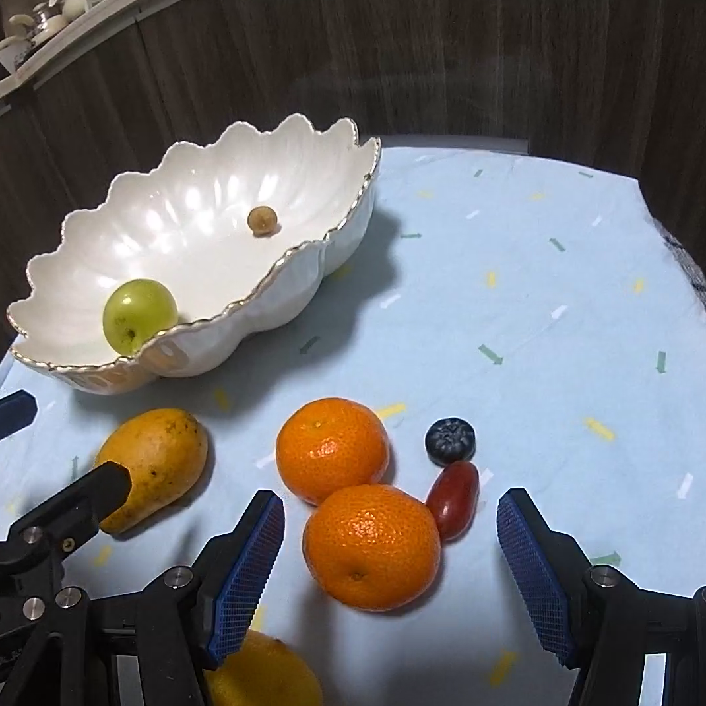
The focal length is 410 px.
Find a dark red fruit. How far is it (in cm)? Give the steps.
Location: (451, 501)
Edges: (431, 488), (474, 510)
Size in pixels = √((474 − 431)² + (510 − 488)²) = 48 px
Real size ≈ 1.9 cm
Depth = focal length × real size / size in pixels = 410 × 1.9 / 48 = 16.2 cm
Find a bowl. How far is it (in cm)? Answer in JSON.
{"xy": [173, 224], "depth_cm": 31.0}
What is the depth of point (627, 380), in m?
0.18
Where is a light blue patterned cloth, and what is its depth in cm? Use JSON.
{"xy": [514, 295], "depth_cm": 22.6}
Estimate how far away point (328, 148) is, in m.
0.28
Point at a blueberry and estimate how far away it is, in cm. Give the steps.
Location: (451, 439)
Edges: (425, 447), (474, 434)
Size in pixels = √((474 − 425)² + (447 − 434)²) = 51 px
Real size ≈ 2.1 cm
Depth = focal length × real size / size in pixels = 410 × 2.1 / 51 = 16.9 cm
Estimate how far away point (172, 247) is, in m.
0.30
